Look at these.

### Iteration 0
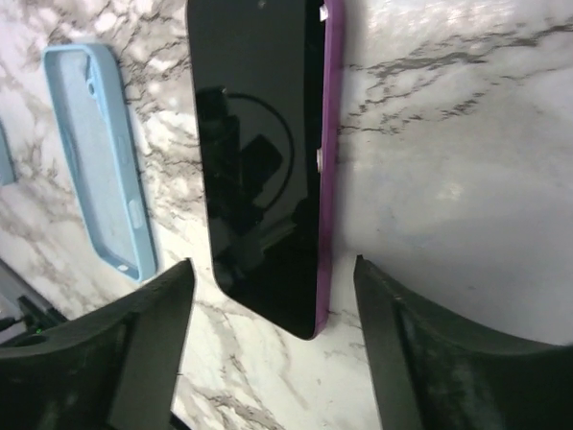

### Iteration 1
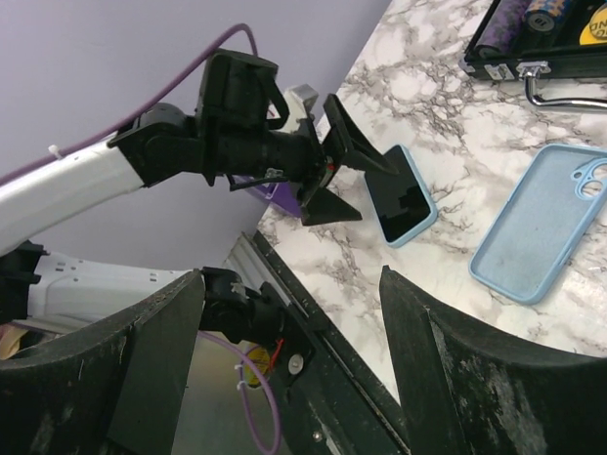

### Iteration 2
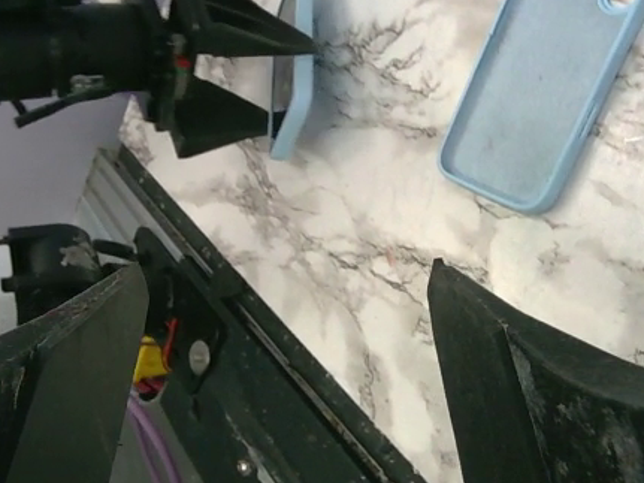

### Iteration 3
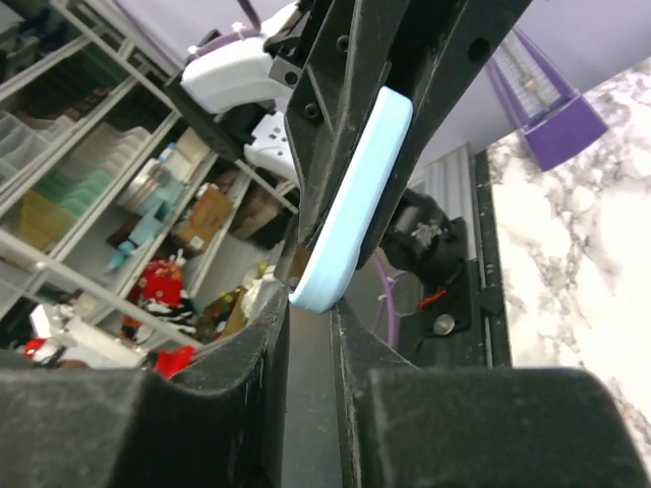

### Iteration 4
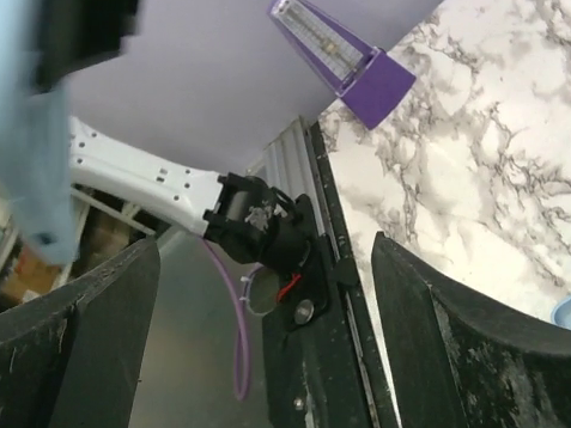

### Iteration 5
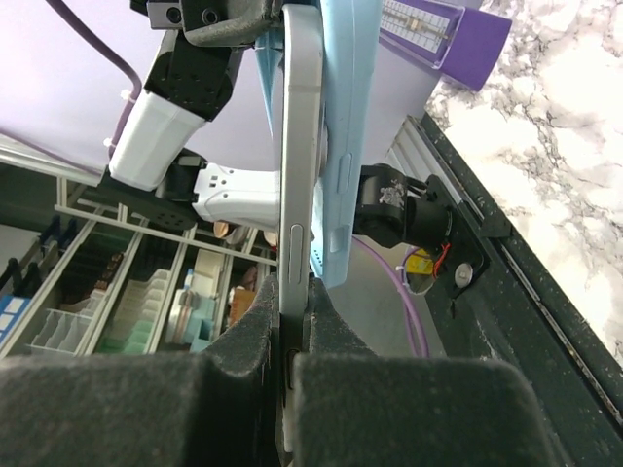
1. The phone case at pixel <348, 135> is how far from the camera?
About 101mm.
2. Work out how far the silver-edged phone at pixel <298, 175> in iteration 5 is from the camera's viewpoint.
About 86mm.
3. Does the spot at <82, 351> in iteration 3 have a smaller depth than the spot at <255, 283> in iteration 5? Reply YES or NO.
YES.
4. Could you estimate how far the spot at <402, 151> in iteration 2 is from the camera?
About 373mm.
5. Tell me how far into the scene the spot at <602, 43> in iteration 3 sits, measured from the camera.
About 571mm.
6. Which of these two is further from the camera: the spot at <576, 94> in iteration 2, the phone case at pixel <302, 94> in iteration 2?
The phone case at pixel <302, 94> in iteration 2.
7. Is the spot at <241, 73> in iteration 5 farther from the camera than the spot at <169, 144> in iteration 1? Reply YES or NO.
YES.
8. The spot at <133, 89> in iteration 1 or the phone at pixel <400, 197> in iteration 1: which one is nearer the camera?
The phone at pixel <400, 197> in iteration 1.
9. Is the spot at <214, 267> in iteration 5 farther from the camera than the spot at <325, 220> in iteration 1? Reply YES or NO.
YES.
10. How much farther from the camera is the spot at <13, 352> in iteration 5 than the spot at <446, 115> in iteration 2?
1416mm.
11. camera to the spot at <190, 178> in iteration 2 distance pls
About 565mm.
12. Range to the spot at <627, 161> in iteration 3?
About 467mm.
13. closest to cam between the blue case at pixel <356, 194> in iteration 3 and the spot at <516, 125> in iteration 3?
The blue case at pixel <356, 194> in iteration 3.
